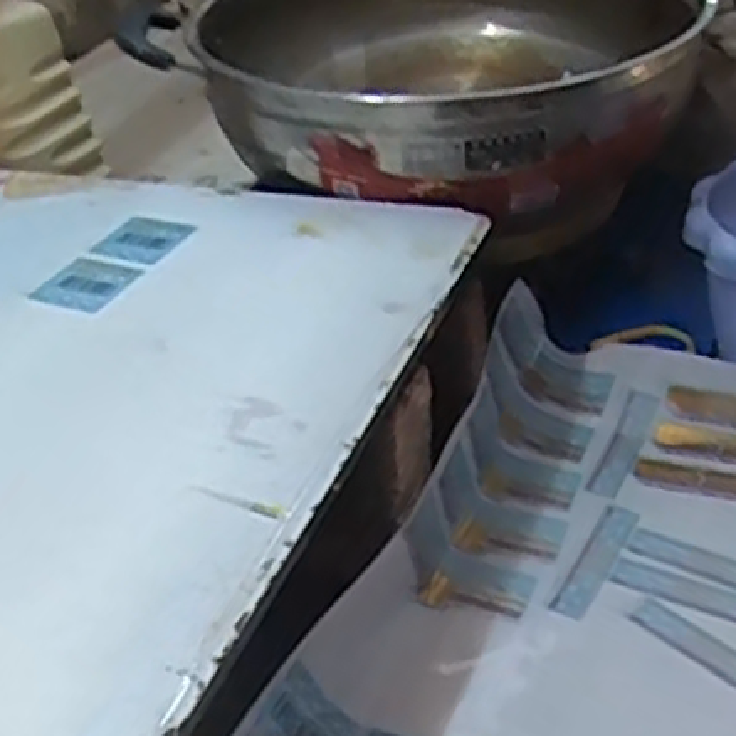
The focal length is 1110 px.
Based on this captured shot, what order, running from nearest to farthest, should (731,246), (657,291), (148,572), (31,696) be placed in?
(31,696), (148,572), (731,246), (657,291)

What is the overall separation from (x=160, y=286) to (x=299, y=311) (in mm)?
87

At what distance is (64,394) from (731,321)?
37.1cm

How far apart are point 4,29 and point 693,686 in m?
0.570

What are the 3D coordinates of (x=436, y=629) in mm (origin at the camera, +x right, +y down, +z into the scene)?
(33, 128, 546)

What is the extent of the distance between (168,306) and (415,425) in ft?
0.459

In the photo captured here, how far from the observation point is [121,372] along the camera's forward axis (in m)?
0.523

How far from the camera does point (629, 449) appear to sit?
0.638 metres

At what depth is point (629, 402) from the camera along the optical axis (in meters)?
0.659

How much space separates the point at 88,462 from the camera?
466mm

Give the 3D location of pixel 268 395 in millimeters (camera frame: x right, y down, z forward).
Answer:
(-44, 12, 494)

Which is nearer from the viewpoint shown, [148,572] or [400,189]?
[148,572]

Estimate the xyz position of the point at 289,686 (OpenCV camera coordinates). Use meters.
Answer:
(-0.034, 0.138, 0.489)

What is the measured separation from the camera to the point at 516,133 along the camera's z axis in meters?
0.588

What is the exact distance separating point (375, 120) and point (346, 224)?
5.8 cm

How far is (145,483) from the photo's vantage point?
1.499 ft

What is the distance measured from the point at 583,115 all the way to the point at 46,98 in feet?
1.186

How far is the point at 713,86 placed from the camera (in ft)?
2.614

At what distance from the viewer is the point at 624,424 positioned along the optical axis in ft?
2.143

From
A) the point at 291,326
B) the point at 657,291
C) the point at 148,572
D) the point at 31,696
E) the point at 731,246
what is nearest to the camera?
the point at 31,696

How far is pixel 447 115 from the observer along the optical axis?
585 mm

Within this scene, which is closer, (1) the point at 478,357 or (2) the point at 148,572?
(2) the point at 148,572
